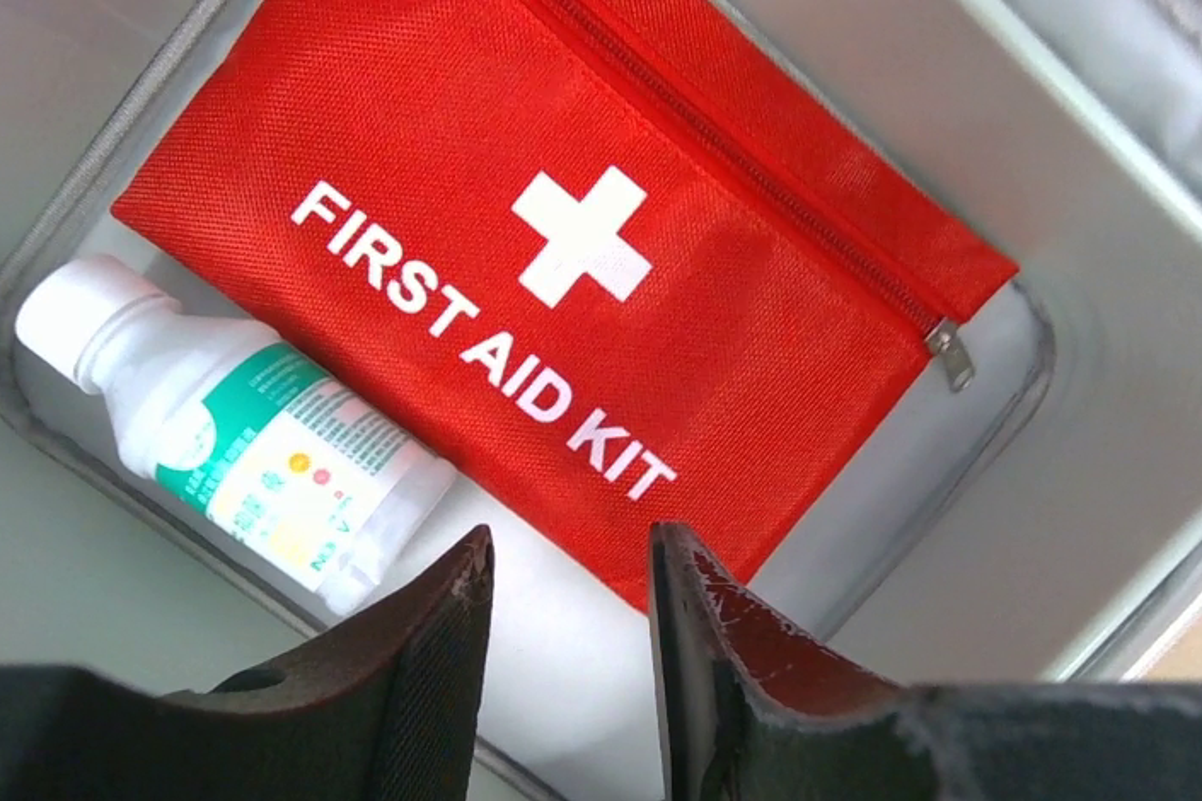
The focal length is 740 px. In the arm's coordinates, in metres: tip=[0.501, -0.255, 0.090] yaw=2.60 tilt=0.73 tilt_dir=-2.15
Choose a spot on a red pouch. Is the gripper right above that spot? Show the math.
Red pouch: at (572, 326)
Where the gripper would land: (587, 495)
Gap right in the image: about -0.004 m
Gap up in the image: about 0.043 m
Image right, in the arm's axes = (cos(yaw), sin(yaw)) = (cos(2.60), sin(2.60)) = (-0.857, 0.516)
Image up, in the arm's axes = (-sin(yaw), cos(yaw)) = (-0.516, -0.857)
Move = gap right * image right + gap up * image up = -0.004 * (-0.857, 0.516) + 0.043 * (-0.516, -0.857) = (-0.019, -0.039) m
Target = tip + move = (0.501, -0.255) + (-0.019, -0.039) = (0.482, -0.294) m
Distance to move = sqrt((-0.019)^2 + (-0.039)^2) = 0.043 m
Lined up (within 0.02 m)? 0.043 >= 0.02, so no
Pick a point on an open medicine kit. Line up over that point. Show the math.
Open medicine kit: at (1158, 401)
Where the gripper would land: (587, 495)
Gap right in the image: about 0.131 m
Gap up in the image: about 0.027 m
Image right, in the arm's axes = (cos(yaw), sin(yaw)) = (cos(2.60), sin(2.60)) = (-0.857, 0.516)
Image up, in the arm's axes = (-sin(yaw), cos(yaw)) = (-0.516, -0.857)
Move = gap right * image right + gap up * image up = 0.131 * (-0.857, 0.516) + 0.027 * (-0.516, -0.857) = (-0.126, 0.044) m
Target = tip + move = (0.501, -0.255) + (-0.126, 0.044) = (0.375, -0.211) m
Distance to move = sqrt((-0.126)^2 + 0.044^2) = 0.133 m
Lined up to begin with (within 0.02 m)? 0.133 >= 0.02, so no
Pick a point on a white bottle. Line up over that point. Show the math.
White bottle: at (256, 450)
Where the gripper would land: (587, 495)
Gap right in the image: about -0.073 m
Gap up in the image: about 0.015 m
Image right, in the arm's axes = (cos(yaw), sin(yaw)) = (cos(2.60), sin(2.60)) = (-0.857, 0.516)
Image up, in the arm's axes = (-sin(yaw), cos(yaw)) = (-0.516, -0.857)
Move = gap right * image right + gap up * image up = -0.073 * (-0.857, 0.516) + 0.015 * (-0.516, -0.857) = (0.055, -0.051) m
Target = tip + move = (0.501, -0.255) + (0.055, -0.051) = (0.556, -0.306) m
Distance to move = sqrt(0.055^2 + (-0.051)^2) = 0.075 m
Lined up to begin with (within 0.02 m)? 0.075 >= 0.02, so no
